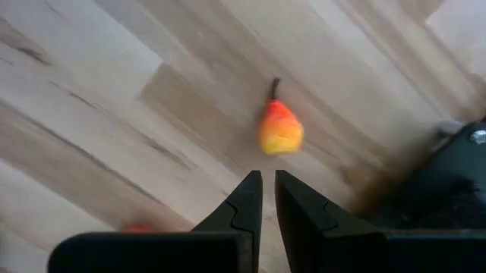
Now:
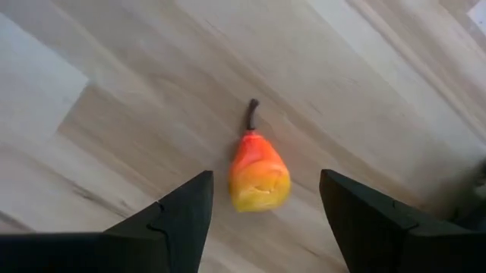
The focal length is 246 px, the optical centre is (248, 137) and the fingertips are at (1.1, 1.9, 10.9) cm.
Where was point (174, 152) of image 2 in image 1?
[219, 114]
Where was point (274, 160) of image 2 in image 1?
[291, 118]
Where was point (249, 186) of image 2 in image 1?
[274, 134]
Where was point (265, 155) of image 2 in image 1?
[285, 114]
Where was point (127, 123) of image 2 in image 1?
[188, 93]
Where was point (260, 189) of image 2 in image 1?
[282, 137]
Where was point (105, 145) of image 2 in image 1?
[171, 109]
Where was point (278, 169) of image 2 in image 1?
[294, 124]
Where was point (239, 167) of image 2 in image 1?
[267, 122]
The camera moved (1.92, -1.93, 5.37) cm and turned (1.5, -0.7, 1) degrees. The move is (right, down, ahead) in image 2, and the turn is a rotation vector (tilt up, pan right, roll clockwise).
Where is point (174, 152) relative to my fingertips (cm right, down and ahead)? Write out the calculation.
Match in image 1: (219, 114)
Lens distortion: small
With the camera's turn undone = (219, 114) rotated by (-1.5, 0.7, -1) degrees = (222, 121)
Parallax in x = 222 - 174 = 48 px
Pixels from centre = 222 - 248 = -26 px
Depth = (focal length * move right - pixels from centre * move ahead) / parallax = (246 * 1.92 - (-26) * 5.37) / 48 = (472.32 - (-139.62)) / 48 = 611.94 / 48 = 12.7 cm
Right of the camera = (x - centre x) * depth / focal length = (174 - 248) * 12.7 / 246 = -3.8 cm
Down from the camera = (y - centre y) * depth / focal length = (152 - 137) * 12.7 / 246 = 0.8 cm
Offset = (right, down, depth) - fingertips = (-3.8, 0.8, 12.7) - (1.1, 1.9, 10.9) = (-4.9, -1.1, 1.8) cm
Between the fingers? no
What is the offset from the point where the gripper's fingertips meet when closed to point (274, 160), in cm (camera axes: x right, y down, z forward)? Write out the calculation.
Match in image 1: (291, 118)
Lens distortion: small
With the camera's turn undone = (291, 118) rotated by (-1.5, 0.7, -1) degrees = (294, 124)
Parallax in y = 124 - 160 = -36 px
Pixels from centre = 124 - 137 = -13 px
Depth = (focal length * move down - pixels from centre * move ahead) / parallax = (246 * (-1.93) - (-13) * 5.37) / (-36) = (-474.78 - (-69.81)) / (-36) = -404.97 / (-36) = 11.2 cm
Right of the camera = (x - centre x) * depth / focal length = (274 - 248) * 11.2 / 246 = 1.2 cm
Down from the camera = (y - centre y) * depth / focal length = (160 - 137) * 11.2 / 246 = 1.0 cm
Offset = (right, down, depth) - fingertips = (1.2, 1.0, 11.2) - (1.1, 1.9, 10.9) = (0.1, -0.9, 0.3) cm
Between the fingers? maybe
